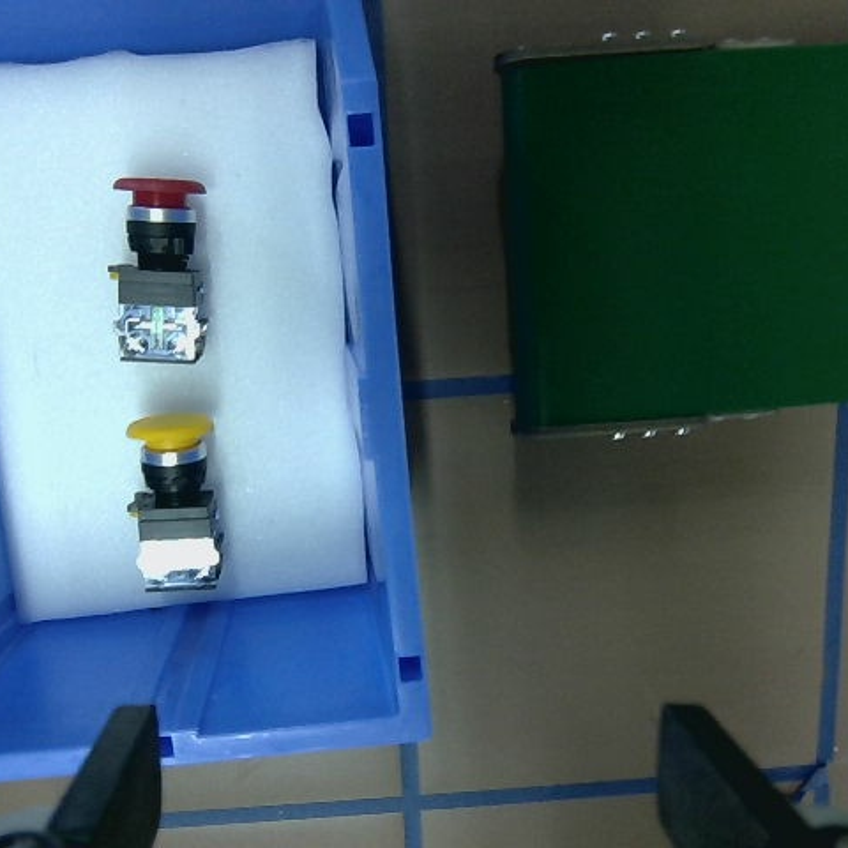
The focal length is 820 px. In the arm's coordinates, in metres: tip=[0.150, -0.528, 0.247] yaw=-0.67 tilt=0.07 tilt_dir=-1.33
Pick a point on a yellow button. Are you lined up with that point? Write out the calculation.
Yellow button: at (177, 431)
Going straight down, the gripper lands at: (369, 526)
Gap right in the image ≈ -0.080 m
Gap up in the image ≈ 0.026 m
Image right, in the arm's axes = (cos(yaw), sin(yaw)) = (cos(-0.67), sin(-0.67)) = (0.784, -0.621)
Image up, in the arm's axes = (-sin(yaw), cos(yaw)) = (0.621, 0.784)
Move = gap right * image right + gap up * image up = -0.080 * (0.784, -0.621) + 0.026 * (0.621, 0.784) = (-0.047, 0.070) m
Goal = tip + move = (0.150, -0.528) + (-0.047, 0.070) = (0.103, -0.458) m
Length of the move = sqrt((-0.047)^2 + 0.070^2) = 0.084 m
Lined up (within 0.02 m)? 0.084 >= 0.02, so no
